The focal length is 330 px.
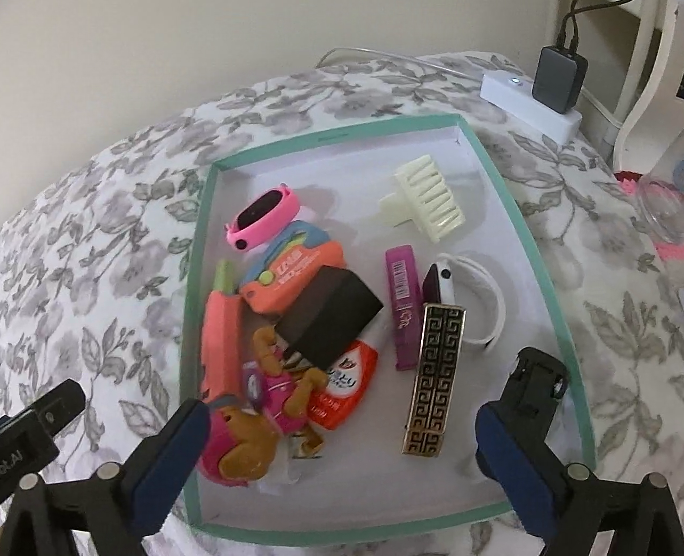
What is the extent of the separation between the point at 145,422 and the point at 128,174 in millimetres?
332

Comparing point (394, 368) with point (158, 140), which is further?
point (158, 140)

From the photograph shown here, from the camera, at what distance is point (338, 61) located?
422 millimetres

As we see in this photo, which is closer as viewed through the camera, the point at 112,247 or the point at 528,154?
the point at 528,154

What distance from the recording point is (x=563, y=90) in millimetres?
228

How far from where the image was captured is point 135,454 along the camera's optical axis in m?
0.066

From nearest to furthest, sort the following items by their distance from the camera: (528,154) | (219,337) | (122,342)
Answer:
(219,337) → (122,342) → (528,154)

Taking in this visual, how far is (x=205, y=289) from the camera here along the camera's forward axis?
22.5 cm

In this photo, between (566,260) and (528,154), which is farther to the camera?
(528,154)

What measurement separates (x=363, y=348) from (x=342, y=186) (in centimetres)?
14.6

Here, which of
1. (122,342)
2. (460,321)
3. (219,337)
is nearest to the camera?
(460,321)

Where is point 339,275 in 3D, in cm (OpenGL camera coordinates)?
(-0.1, 0.1, -17.5)

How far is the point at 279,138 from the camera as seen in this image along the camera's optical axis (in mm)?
321

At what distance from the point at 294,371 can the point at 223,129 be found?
1.072 feet

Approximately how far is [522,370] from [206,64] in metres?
0.541

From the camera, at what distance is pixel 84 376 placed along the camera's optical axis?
0.738 feet

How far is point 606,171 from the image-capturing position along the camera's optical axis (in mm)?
245

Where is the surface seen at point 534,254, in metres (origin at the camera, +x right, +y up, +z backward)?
(0.123, 0.018, -0.184)

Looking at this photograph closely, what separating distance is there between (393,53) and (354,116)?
0.671 ft

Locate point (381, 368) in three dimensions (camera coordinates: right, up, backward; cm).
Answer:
(2.4, -5.3, -18.9)

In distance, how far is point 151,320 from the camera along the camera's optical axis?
9.42 inches

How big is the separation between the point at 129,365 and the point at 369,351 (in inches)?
7.80

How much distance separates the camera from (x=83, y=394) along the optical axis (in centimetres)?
12.9
